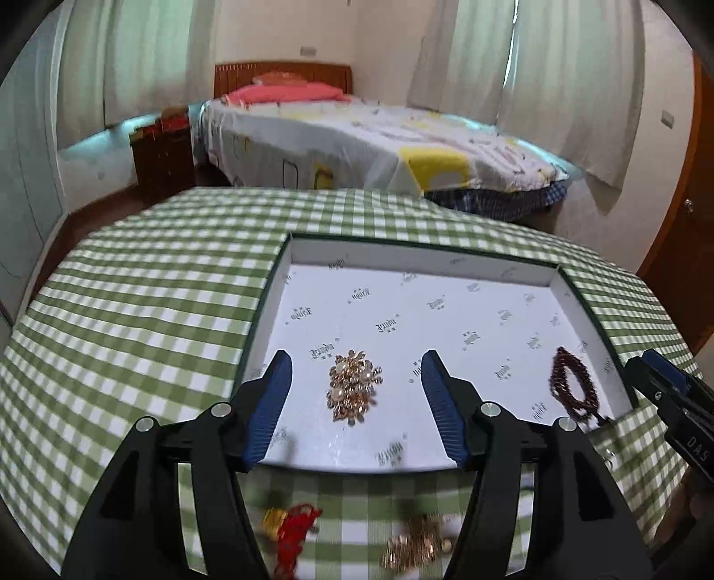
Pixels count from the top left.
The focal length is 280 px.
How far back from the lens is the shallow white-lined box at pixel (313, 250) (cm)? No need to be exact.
Estimated at 28 cm.
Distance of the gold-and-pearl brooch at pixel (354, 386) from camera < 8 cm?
no
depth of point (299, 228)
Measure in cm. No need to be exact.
Close to 34 cm.
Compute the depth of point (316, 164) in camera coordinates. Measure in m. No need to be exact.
The camera is 0.65 m from point (316, 164).
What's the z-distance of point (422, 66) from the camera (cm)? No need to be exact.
I'd say 157 cm.
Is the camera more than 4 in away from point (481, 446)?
no
